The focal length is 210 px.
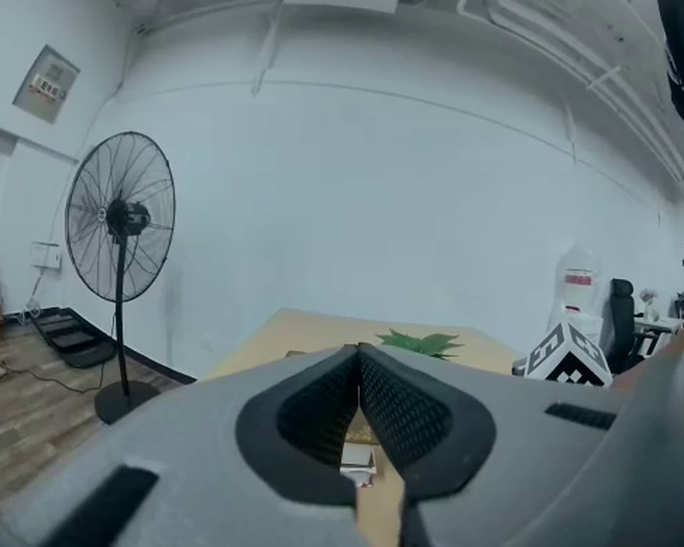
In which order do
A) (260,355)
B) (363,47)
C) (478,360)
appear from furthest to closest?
1. (363,47)
2. (478,360)
3. (260,355)

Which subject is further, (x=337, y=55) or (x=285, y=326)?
(x=337, y=55)

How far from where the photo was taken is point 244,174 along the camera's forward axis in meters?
1.099

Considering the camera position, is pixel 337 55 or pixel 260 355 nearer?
pixel 260 355

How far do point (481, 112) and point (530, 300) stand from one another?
135.5 cm

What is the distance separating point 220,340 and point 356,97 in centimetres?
171.2

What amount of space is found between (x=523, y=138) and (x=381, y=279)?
1490mm

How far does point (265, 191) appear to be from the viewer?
1108 millimetres

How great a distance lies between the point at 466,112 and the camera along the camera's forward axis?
105.1 cm

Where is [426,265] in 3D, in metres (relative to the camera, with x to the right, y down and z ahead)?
(0.472, -0.036, 1.143)

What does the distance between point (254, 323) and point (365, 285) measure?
2.179 feet

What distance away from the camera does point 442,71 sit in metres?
1.022

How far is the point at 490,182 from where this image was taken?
1.096m

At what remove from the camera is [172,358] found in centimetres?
121.2

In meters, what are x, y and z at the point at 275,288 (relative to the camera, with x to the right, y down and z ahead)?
(-0.364, 0.086, 1.159)

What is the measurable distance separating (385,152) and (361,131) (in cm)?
19.5

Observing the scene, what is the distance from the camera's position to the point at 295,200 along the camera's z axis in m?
1.113

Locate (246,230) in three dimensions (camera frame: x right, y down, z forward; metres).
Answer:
(-0.544, -0.232, 1.130)

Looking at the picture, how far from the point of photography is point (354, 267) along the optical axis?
1145mm

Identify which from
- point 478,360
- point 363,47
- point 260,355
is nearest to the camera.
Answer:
point 260,355

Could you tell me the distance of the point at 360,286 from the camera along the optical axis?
1.155m

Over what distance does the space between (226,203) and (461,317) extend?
1.540 meters

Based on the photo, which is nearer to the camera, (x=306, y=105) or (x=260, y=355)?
(x=260, y=355)
